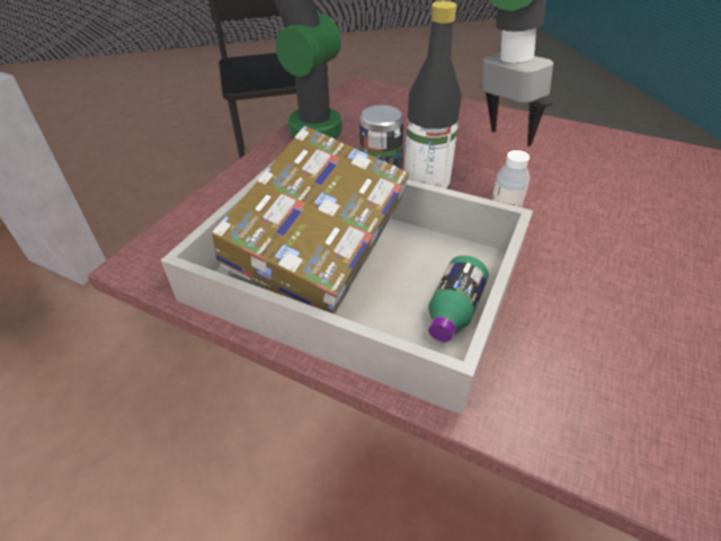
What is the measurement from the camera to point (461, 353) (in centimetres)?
58.5

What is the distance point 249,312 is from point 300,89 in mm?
504

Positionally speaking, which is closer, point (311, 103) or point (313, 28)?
point (313, 28)

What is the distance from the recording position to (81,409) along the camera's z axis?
1432 millimetres

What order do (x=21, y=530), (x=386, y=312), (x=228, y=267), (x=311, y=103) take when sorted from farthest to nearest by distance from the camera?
(x=21, y=530), (x=311, y=103), (x=386, y=312), (x=228, y=267)

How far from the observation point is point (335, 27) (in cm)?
86.8

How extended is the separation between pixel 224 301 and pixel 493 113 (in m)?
0.52

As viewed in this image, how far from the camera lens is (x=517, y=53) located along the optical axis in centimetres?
67.8

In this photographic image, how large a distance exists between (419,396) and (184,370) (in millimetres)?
1184

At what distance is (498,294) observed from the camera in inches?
21.90

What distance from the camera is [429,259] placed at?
707mm

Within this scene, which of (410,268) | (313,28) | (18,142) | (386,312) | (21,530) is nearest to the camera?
(386,312)

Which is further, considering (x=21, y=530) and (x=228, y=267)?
(x=21, y=530)

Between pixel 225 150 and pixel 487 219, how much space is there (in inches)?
82.67

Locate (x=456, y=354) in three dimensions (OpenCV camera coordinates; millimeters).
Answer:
(117, 102, 584)

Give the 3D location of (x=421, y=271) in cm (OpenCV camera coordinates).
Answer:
(8.8, 0.1, 68.9)

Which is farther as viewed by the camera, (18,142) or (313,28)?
(18,142)

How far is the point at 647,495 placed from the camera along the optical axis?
46.6 cm

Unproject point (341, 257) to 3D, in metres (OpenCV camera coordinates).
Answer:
(-0.021, -0.015, 0.553)

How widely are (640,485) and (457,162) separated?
1.983 feet

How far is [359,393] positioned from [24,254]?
1950 mm

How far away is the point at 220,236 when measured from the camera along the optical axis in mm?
544

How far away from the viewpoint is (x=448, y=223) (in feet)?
2.41
